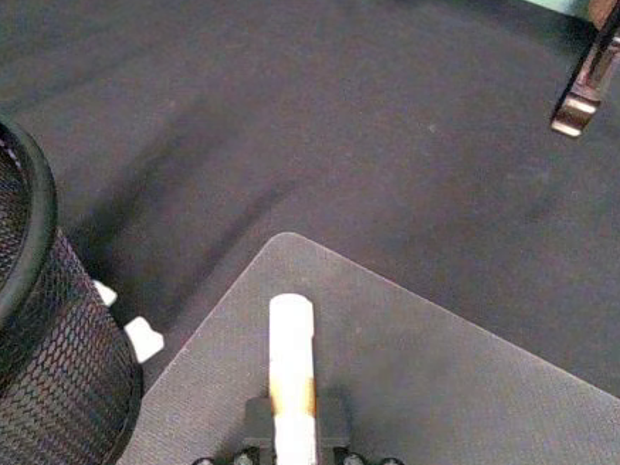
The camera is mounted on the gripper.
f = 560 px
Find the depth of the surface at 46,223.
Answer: 4.3 inches
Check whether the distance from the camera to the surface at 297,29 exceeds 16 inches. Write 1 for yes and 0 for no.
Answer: 0
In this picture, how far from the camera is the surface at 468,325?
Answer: 8.2 inches
